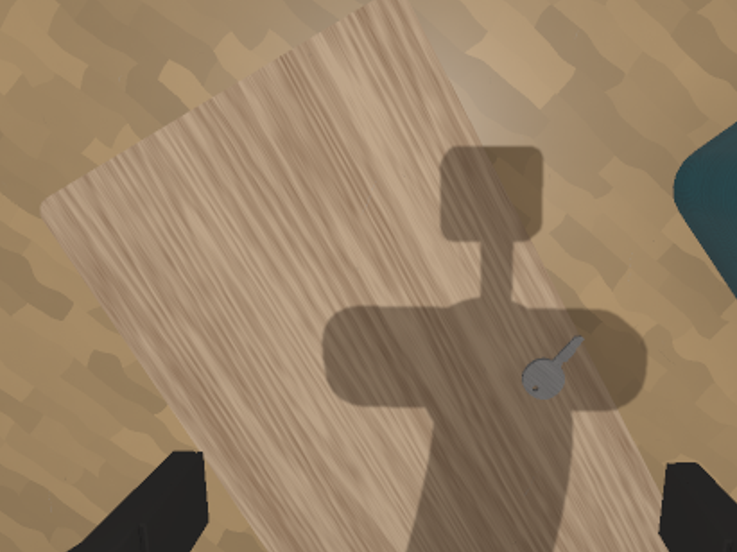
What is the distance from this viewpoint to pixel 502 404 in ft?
1.073

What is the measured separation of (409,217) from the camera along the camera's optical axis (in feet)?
1.017

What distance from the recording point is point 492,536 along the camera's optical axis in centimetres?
34.7

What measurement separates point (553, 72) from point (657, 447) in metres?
0.241

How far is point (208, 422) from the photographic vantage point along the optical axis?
1.160 feet

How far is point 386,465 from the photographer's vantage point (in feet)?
1.133

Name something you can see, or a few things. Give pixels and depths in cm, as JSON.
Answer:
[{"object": "key", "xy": [549, 371], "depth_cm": 31.5}]

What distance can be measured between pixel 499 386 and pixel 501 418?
22mm

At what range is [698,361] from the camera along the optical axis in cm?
30.7

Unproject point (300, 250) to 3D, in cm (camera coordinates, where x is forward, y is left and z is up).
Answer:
(32.2, 4.0, 1.6)

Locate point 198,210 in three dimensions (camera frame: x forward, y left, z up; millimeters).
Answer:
(325, 100, 39)

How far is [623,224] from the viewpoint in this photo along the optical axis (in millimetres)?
297

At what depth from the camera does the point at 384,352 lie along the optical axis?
0.329 m
